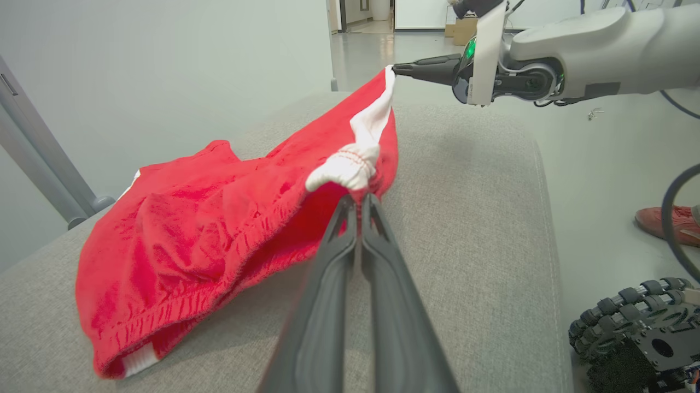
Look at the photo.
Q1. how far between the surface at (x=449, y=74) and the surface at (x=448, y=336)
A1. The distance of the surface at (x=449, y=74) from the surface at (x=448, y=336) is about 26.5 centimeters.

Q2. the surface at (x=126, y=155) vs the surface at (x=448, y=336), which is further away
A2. Between the surface at (x=126, y=155) and the surface at (x=448, y=336), the greater distance from the camera belongs to the surface at (x=126, y=155).

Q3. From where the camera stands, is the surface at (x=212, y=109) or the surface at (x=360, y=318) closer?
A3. Of the surface at (x=212, y=109) and the surface at (x=360, y=318), the camera is closer to the surface at (x=360, y=318).

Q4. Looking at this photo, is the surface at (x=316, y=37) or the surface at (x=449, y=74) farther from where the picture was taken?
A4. Measured from the camera, the farther of the surface at (x=316, y=37) and the surface at (x=449, y=74) is the surface at (x=316, y=37).

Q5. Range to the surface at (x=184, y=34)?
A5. The distance from the camera to the surface at (x=184, y=34) is 62.1 centimeters.

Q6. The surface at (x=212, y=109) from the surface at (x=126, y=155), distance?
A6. The distance separating the surface at (x=212, y=109) and the surface at (x=126, y=155) is roughly 24.5 centimeters.

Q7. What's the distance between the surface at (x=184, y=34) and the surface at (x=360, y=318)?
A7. From the surface at (x=184, y=34) to the surface at (x=360, y=318) it is 74.8 centimeters.

